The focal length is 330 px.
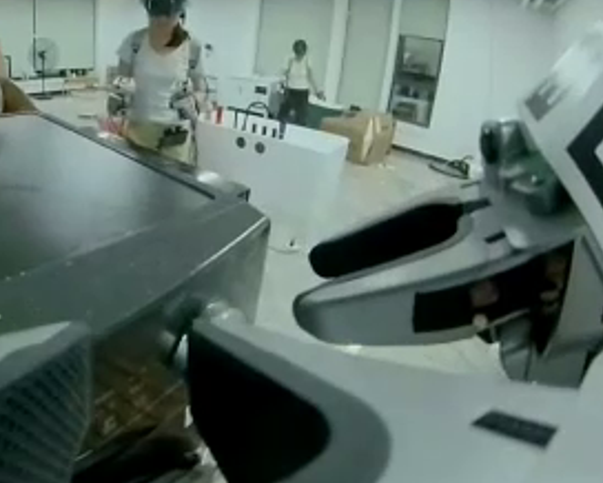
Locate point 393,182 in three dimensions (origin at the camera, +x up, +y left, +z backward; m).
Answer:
(0.688, -1.153, -4.418)

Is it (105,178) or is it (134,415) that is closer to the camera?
(134,415)

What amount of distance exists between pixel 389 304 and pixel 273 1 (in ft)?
20.603

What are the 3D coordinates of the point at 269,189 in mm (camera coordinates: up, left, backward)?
(458, 271, -3049)

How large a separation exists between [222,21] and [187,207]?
585.0 centimetres

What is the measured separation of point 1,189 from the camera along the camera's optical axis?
0.215m

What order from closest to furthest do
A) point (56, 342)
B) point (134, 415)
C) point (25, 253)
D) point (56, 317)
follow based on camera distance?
1. point (56, 342)
2. point (56, 317)
3. point (25, 253)
4. point (134, 415)

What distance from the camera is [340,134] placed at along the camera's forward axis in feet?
15.184

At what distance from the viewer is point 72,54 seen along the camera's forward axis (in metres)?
4.034

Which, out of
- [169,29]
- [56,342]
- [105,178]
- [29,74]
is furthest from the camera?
[29,74]

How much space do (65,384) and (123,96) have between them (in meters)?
1.371

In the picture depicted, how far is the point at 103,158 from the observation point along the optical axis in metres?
0.330

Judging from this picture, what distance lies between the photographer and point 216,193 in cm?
31.5

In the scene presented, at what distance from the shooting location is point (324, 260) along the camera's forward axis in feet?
0.763

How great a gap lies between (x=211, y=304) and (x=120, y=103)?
49.37 inches

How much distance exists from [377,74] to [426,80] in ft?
2.618

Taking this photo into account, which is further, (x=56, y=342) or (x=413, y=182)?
(x=413, y=182)

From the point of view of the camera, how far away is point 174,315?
0.652 ft

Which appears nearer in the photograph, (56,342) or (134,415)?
(56,342)

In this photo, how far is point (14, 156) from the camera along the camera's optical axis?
279 millimetres

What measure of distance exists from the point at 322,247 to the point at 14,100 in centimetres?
121.5

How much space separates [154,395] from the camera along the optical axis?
0.696 feet

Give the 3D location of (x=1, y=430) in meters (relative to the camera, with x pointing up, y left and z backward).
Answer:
(-0.050, 0.061, -0.054)
